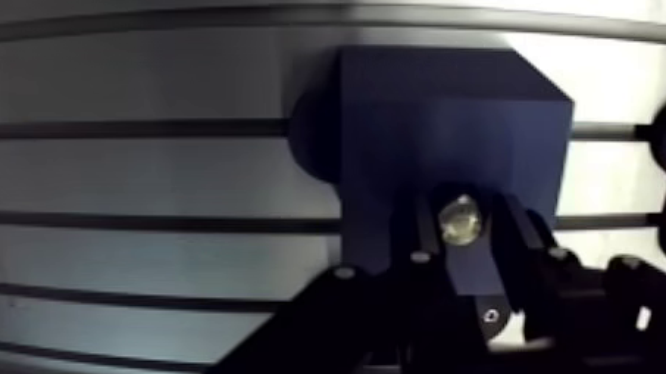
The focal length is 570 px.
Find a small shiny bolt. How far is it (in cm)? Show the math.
Location: (460, 218)
Edges: (460, 196), (460, 245)
Apparent size = 245 - 196 = 49 px
True size ≈ 1.6 cm
Depth = focal length * true size / apparent size = 570 * 1.6 / 49 = 18.6 cm
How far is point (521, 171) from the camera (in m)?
0.18
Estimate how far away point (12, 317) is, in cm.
29.0
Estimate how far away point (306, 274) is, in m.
0.28
